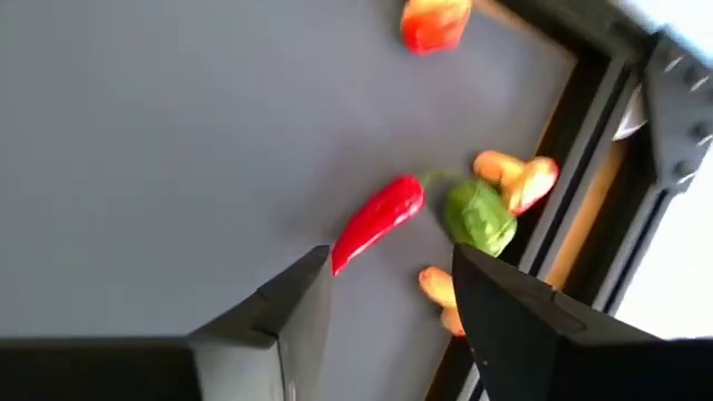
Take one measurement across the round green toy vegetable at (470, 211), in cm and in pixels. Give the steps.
Physical size ≈ 3.3 cm
Edges: (445, 202), (516, 228)
Apparent size = sqrt((516 - 445)^2 + (228 - 202)^2) = 76 px
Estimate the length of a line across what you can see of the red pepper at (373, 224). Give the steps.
Physical size ≈ 1.5 cm
Edges: (361, 209), (383, 236)
Apparent size = sqrt((383 - 361)^2 + (236 - 209)^2) = 35 px
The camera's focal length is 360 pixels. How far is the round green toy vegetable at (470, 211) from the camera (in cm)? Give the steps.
Distance from the camera = focal length * physical size / apparent size = 360 * 3.3 / 76 = 15.6 cm
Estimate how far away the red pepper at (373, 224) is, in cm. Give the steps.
Distance from the camera = focal length * physical size / apparent size = 360 * 1.5 / 35 = 15.4 cm
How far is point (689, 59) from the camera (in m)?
0.17
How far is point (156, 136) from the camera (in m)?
0.14
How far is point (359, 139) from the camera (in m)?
0.16
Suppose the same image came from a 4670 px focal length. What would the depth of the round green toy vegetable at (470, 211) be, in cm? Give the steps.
Distance from the camera = focal length * physical size / apparent size = 4670 * 3.3 / 76 = 202.8 cm
